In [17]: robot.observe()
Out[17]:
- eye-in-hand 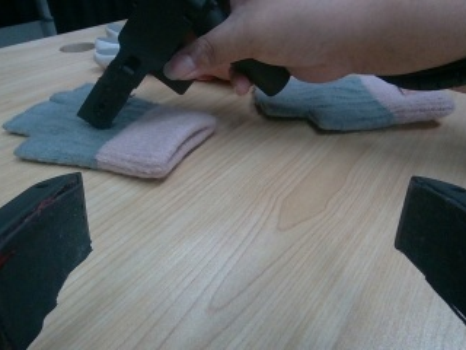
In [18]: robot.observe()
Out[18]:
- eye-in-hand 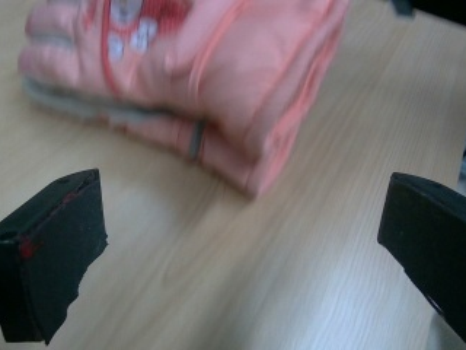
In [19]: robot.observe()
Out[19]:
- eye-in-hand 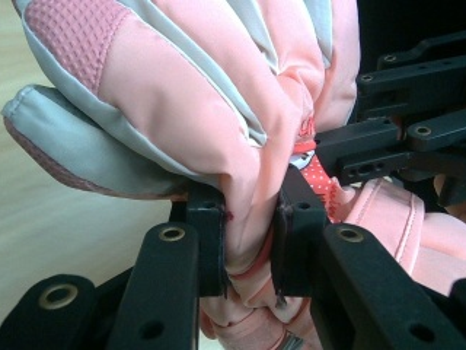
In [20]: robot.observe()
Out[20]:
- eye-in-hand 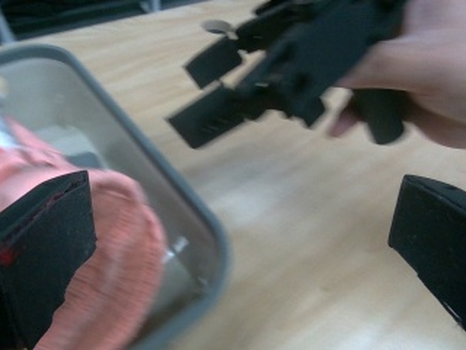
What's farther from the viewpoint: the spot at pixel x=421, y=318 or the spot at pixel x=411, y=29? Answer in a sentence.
Checking the spot at pixel x=421, y=318 against the spot at pixel x=411, y=29, the farther from the camera turns out to be the spot at pixel x=421, y=318.
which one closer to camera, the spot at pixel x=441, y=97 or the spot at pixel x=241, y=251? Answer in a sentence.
Of the spot at pixel x=241, y=251 and the spot at pixel x=441, y=97, the one nearer the lens is the spot at pixel x=441, y=97.
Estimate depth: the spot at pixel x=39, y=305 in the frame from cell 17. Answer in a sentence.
Looking through the camera, the spot at pixel x=39, y=305 in the frame from cell 17 is about 0.068 m away.
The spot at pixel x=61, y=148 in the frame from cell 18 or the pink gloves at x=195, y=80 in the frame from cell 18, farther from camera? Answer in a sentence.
As for the spot at pixel x=61, y=148 in the frame from cell 18 and the pink gloves at x=195, y=80 in the frame from cell 18, the farther away is the spot at pixel x=61, y=148 in the frame from cell 18.
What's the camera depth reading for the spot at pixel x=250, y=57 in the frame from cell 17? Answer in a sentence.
The camera sees the spot at pixel x=250, y=57 in the frame from cell 17 at a depth of 0.208 m.
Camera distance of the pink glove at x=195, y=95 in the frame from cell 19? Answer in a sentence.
The distance between the lens and the pink glove at x=195, y=95 in the frame from cell 19 is 0.074 m.
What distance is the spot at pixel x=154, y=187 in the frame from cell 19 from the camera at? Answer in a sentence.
The camera's distance to the spot at pixel x=154, y=187 in the frame from cell 19 comes out to 0.090 m.
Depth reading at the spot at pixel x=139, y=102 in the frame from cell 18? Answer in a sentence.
Relative to the camera, the spot at pixel x=139, y=102 in the frame from cell 18 sits at a depth of 0.184 m.
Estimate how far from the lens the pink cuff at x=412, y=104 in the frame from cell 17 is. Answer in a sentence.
Measured from the camera, the pink cuff at x=412, y=104 in the frame from cell 17 is 0.267 m away.
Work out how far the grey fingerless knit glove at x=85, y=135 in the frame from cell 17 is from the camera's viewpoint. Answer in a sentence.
The grey fingerless knit glove at x=85, y=135 in the frame from cell 17 sits 0.226 m from the camera.
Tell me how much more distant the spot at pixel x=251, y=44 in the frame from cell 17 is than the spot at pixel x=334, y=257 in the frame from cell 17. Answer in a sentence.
The spot at pixel x=251, y=44 in the frame from cell 17 sits deeper in the scene than the spot at pixel x=334, y=257 in the frame from cell 17, by 0.037 m.
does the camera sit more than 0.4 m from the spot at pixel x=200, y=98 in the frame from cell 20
no
